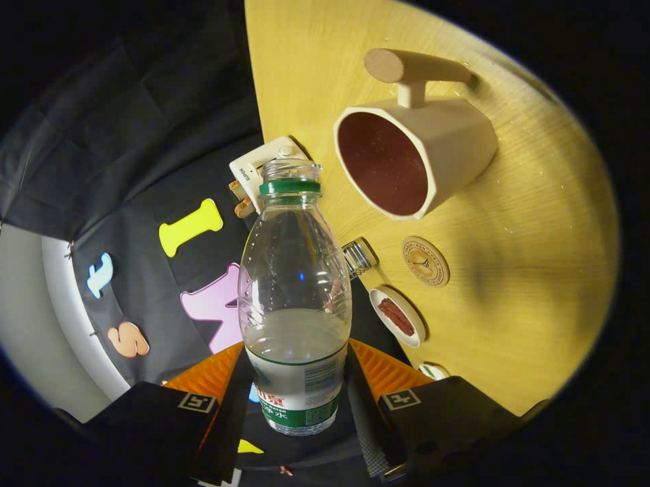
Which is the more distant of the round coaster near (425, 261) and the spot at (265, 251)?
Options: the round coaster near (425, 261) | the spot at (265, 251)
the round coaster near (425, 261)
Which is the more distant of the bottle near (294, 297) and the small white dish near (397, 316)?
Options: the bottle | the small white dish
the small white dish
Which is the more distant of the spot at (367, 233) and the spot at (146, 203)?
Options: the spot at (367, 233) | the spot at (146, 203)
the spot at (146, 203)
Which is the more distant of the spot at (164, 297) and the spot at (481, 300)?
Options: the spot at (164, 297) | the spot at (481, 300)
the spot at (164, 297)
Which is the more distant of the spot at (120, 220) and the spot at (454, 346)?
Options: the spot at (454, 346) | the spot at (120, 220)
the spot at (120, 220)
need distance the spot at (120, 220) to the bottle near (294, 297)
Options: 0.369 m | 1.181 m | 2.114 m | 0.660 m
1.181 m
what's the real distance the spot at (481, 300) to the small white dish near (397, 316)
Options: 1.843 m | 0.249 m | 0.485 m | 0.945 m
0.249 m
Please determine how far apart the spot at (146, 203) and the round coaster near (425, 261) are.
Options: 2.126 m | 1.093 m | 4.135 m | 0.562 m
1.093 m
